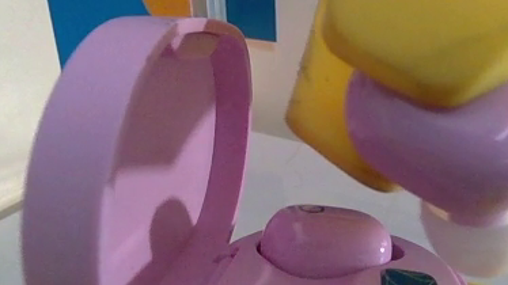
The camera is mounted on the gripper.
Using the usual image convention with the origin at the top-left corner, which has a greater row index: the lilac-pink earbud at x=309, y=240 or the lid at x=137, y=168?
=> the lilac-pink earbud
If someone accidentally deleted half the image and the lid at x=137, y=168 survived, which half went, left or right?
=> right
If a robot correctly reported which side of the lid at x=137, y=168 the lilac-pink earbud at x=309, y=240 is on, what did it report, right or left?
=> right
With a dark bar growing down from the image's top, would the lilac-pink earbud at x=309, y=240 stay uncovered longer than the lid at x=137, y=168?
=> yes
